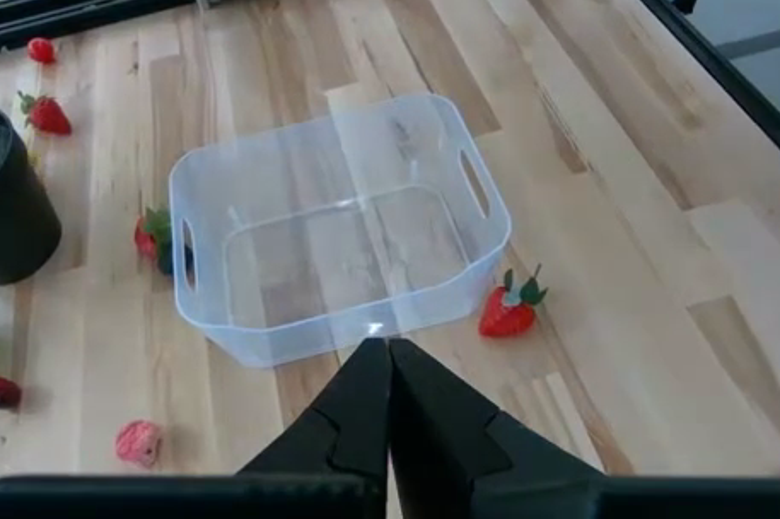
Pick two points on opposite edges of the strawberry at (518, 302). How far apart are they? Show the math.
Real size ≈ 2.7 cm
Endpoints: (492, 292), (533, 309)
Apparent size = √((533 - 492)² + (309 - 292)²) = 44 px
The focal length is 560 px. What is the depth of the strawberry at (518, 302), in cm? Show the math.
Depth = focal length × real size / apparent size = 560 × 2.7 / 44 = 34.4 cm
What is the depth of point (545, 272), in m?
0.38
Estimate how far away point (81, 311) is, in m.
0.41
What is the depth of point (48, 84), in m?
0.56
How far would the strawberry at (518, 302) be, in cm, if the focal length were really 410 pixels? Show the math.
Depth = focal length × real size / apparent size = 410 × 2.7 / 44 = 25.2 cm
